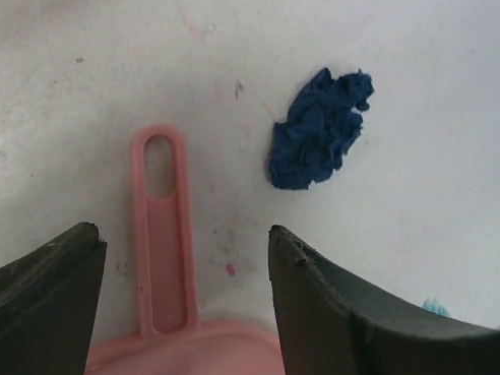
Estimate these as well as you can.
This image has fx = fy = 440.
(1) How far does the pink dustpan sit to either side of the jaws?
Solution: 0.5 cm right
(2) Estimate the camera's range to the pink dustpan.
Solution: 17.8 cm
